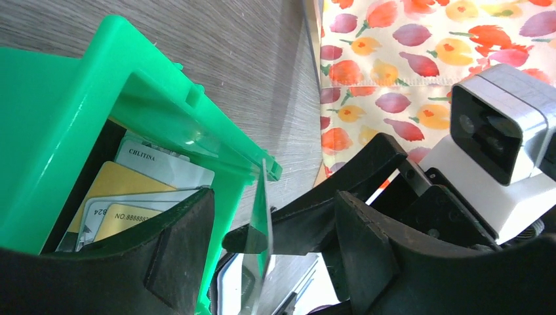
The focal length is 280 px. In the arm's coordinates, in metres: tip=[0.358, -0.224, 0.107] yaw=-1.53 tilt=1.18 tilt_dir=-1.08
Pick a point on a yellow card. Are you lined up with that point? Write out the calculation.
Yellow card: at (124, 216)
Going straight down, the gripper lands at: (171, 167)
Offset right in the picture ≈ -0.037 m
Offset up in the picture ≈ -0.013 m
Picture right, in the arm's axes = (cos(yaw), sin(yaw)) = (cos(-1.53), sin(-1.53)) = (0.041, -0.999)
Picture up, in the arm's axes = (-sin(yaw), cos(yaw)) = (0.999, 0.041)
Move = offset right · picture right + offset up · picture up = -0.037 · (0.041, -0.999) + (-0.013) · (0.999, 0.041) = (-0.015, 0.036) m
Target = tip + move = (0.358, -0.224) + (-0.015, 0.036) = (0.343, -0.188) m
Distance to move = √((-0.015)² + 0.036²) = 0.039 m
Lined up (within 0.02 m)? 0.039 ≥ 0.02, so no
